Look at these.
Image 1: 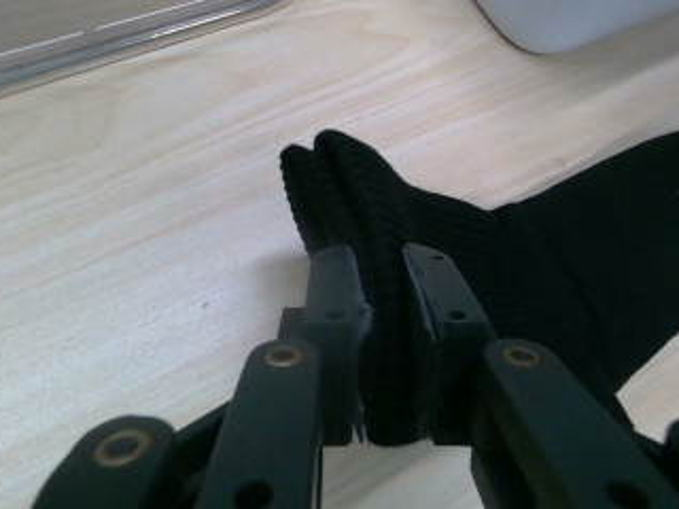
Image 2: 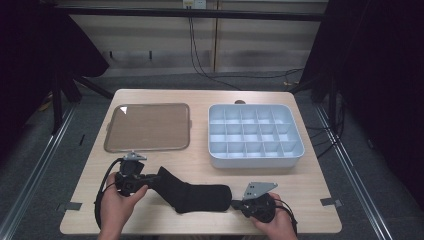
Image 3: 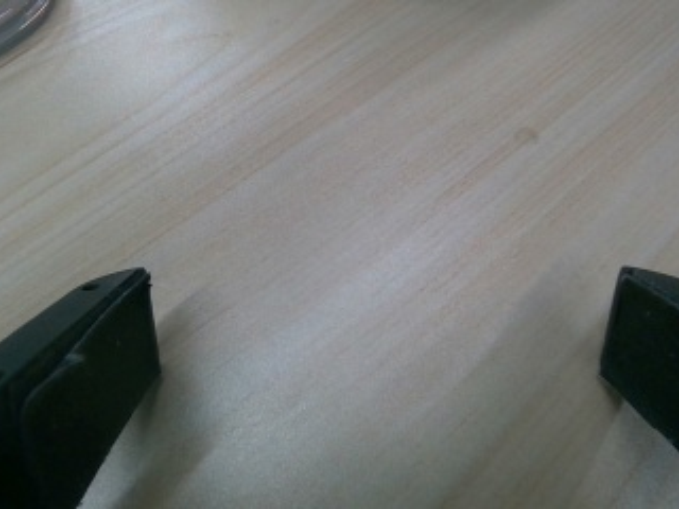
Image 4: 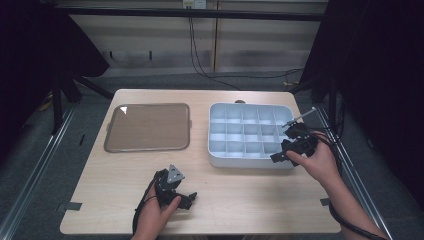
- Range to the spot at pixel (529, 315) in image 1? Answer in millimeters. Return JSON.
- {"estimate_mm": 182}
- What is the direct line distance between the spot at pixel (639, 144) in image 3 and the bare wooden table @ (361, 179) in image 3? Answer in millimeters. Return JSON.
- {"estimate_mm": 77}
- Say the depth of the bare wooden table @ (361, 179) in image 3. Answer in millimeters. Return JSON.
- {"estimate_mm": 120}
